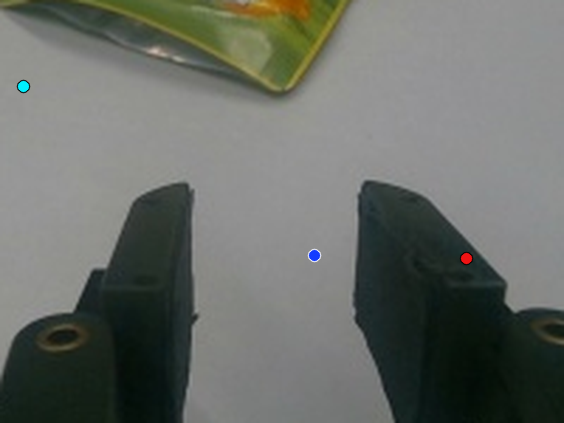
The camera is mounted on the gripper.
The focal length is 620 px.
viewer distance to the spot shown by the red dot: 8.1cm
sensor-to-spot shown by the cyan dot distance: 22.2cm
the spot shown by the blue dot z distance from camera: 18.0cm
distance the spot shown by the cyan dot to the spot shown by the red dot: 19.3cm
